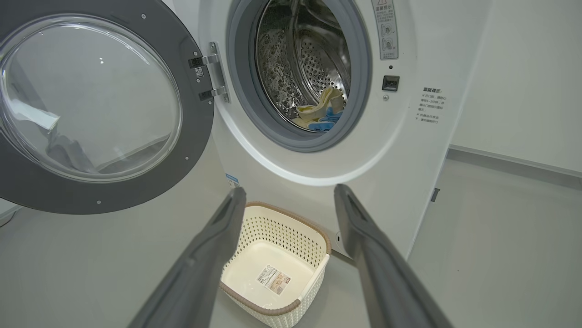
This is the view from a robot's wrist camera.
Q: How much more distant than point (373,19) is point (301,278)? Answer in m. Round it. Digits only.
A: 0.28
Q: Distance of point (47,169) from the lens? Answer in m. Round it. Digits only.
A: 0.38
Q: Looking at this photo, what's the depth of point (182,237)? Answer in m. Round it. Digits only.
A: 0.75
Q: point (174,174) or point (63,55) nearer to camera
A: point (63,55)
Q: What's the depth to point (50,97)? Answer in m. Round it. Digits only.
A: 0.34
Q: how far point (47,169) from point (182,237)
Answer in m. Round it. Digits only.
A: 0.44
